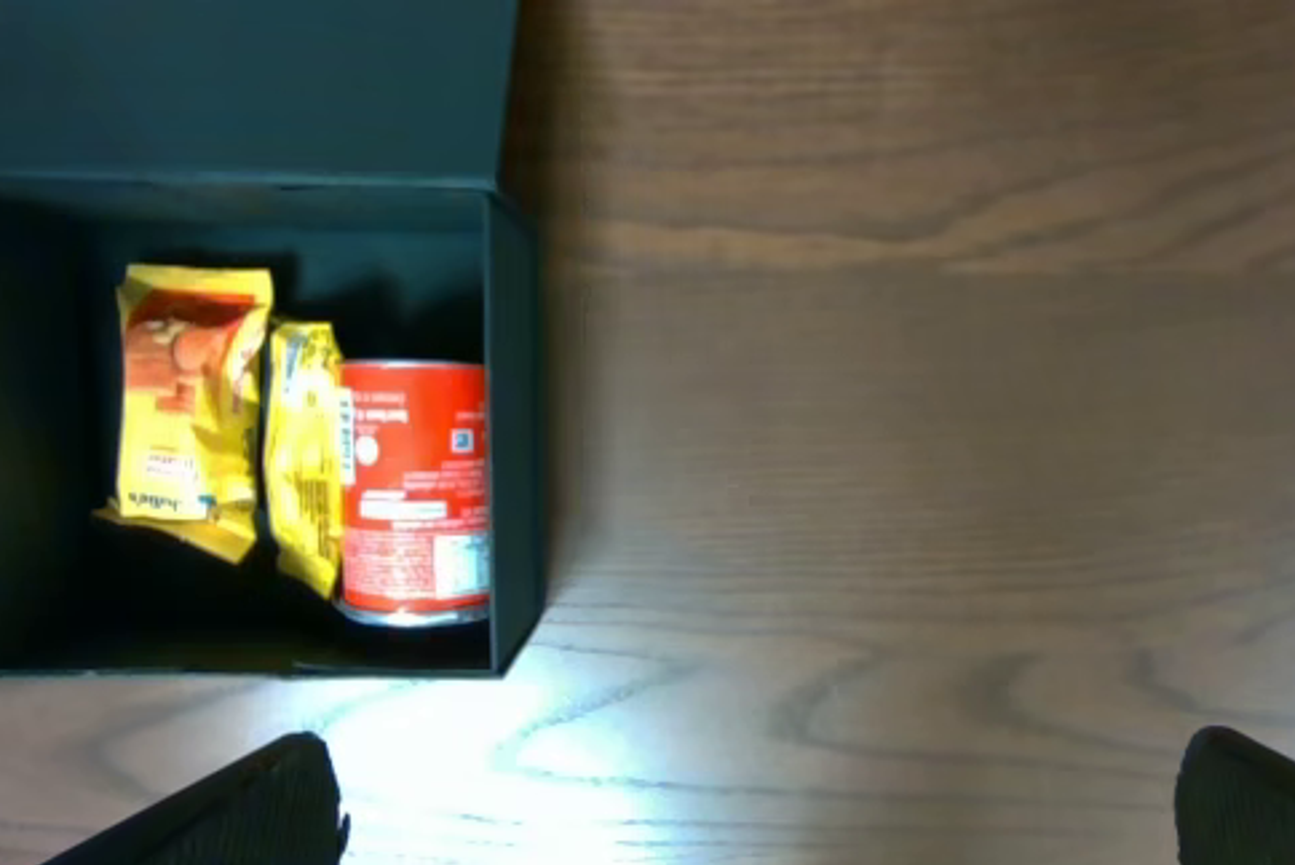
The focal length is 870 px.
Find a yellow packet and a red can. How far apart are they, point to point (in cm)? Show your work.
Yellow packet: pixel (303, 427), depth ≈ 35.0 cm
Red can: pixel (416, 472), depth ≈ 33.3 cm
Gap in the image plane ≈ 5.6 cm
Depth gap = 35.0 − 33.3 = 1.7 cm
Distance = √(gap in the image plane² + depth gap²) = √(5.6² + 1.7²) = 5.9 cm
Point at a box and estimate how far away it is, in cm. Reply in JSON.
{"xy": [183, 132], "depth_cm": 29.8}
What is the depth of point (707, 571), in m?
0.409
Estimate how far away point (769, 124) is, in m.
0.384
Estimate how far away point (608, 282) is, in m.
0.390
